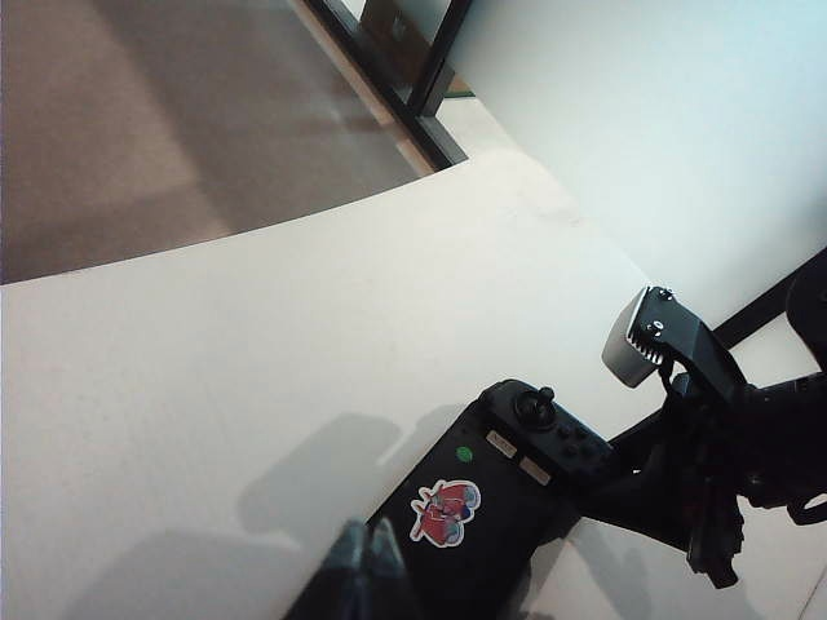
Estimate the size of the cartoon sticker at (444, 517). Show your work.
Real size ≈ 3.5 cm
Opposite edges: (443, 547), (446, 482)
Apparent size = √((446 − 443)² + (547 − 482)²) = 65 px
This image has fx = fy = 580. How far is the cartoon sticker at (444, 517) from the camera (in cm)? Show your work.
Depth = focal length × real size / apparent size = 580 × 3.5 / 65 = 31.2 cm
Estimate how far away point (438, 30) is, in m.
1.67
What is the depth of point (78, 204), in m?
1.25
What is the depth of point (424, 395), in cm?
40.8
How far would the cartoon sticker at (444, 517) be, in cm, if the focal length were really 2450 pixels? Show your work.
Depth = focal length × real size / apparent size = 2450 × 3.5 / 65 = 131.9 cm
